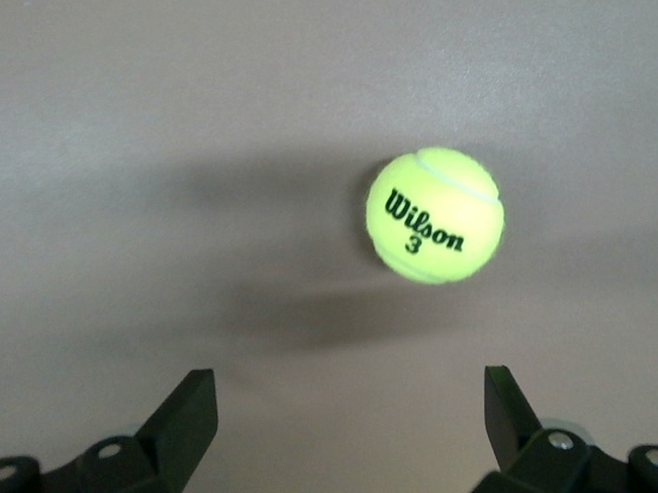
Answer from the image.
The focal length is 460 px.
the tennis ball width (real) ... 64 millimetres
the tennis ball depth (from camera) ... 206 millimetres
